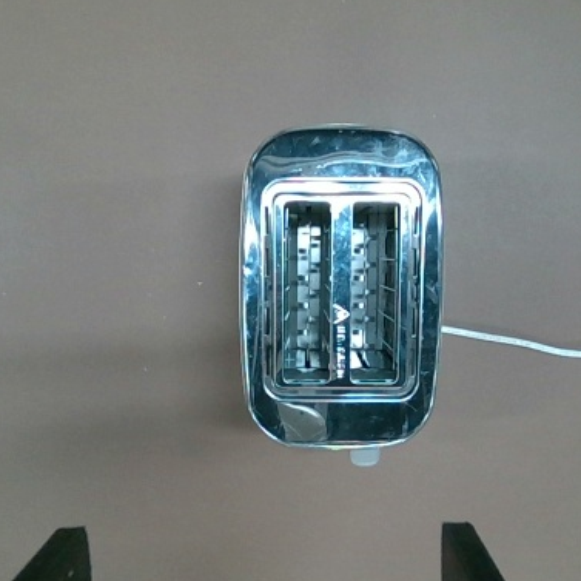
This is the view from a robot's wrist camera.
**What is the current distance between the fingertips and the toaster seen at [339, 310]? Roughly is fine. Reply in plain English.**
The toaster seen at [339, 310] is 30 cm away.

